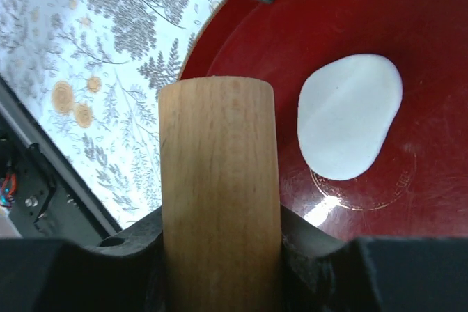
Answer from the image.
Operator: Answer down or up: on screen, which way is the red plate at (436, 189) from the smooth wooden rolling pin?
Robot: down
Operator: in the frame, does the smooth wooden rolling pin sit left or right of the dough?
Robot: left
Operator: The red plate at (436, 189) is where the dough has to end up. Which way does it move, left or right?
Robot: right
